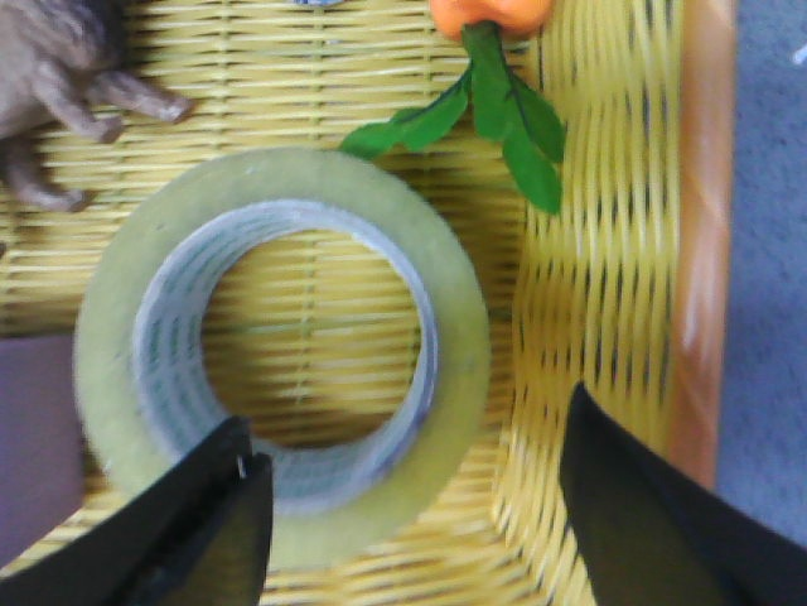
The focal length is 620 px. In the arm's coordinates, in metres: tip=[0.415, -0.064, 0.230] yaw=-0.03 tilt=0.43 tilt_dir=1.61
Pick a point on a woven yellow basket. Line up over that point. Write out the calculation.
Woven yellow basket: at (607, 296)
Where the gripper would land: (420, 418)
Error right in the image ≈ 0.053 m
Error up in the image ≈ 0.033 m
Image right, in the arm's axes = (cos(yaw), sin(yaw)) = (cos(-0.03), sin(-0.03)) = (1.000, -0.030)
Image up, in the arm's axes = (-sin(yaw), cos(yaw)) = (0.030, 1.000)
Move = error right × image right + error up × image up = 0.053 × (1.000, -0.030) + 0.033 × (0.030, 1.000) = (0.054, 0.031) m
Target = tip + move = (0.415, -0.064) + (0.054, 0.031) = (0.469, -0.033) m
Length of the move = √(0.054² + 0.031²) = 0.062 m
Lined up already (within 0.02 m)? 0.062 ≥ 0.02, so no
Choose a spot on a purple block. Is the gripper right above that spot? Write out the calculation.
Purple block: at (40, 429)
Where the gripper would land: (420, 418)
Error right in the image ≈ -0.120 m
Error up in the image ≈ -0.004 m
Image right, in the arm's axes = (cos(yaw), sin(yaw)) = (cos(-0.03), sin(-0.03)) = (1.000, -0.030)
Image up, in the arm's axes = (-sin(yaw), cos(yaw)) = (0.030, 1.000)
Move = error right × image right + error up × image up = -0.120 × (1.000, -0.030) + (-0.004) × (0.030, 1.000) = (-0.120, 0.000) m
Target = tip + move = (0.415, -0.064) + (-0.120, 0.000) = (0.295, -0.064) m
Length of the move = √((-0.120)² + 0.000²) = 0.120 m
Lined up (within 0.02 m)? 0.120 ≥ 0.02, so no
